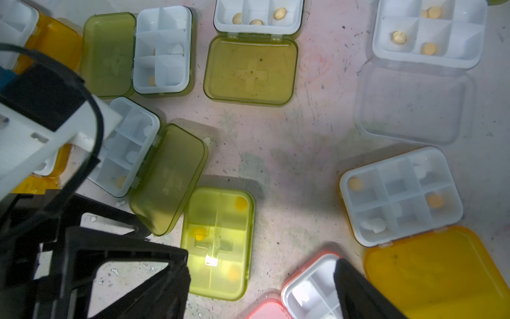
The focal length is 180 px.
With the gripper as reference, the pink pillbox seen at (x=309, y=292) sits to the right.
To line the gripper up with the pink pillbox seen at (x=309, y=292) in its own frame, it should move 5 centimetres right and 9 centimetres down.
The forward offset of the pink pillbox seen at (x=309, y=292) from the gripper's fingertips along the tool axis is 4 centimetres.
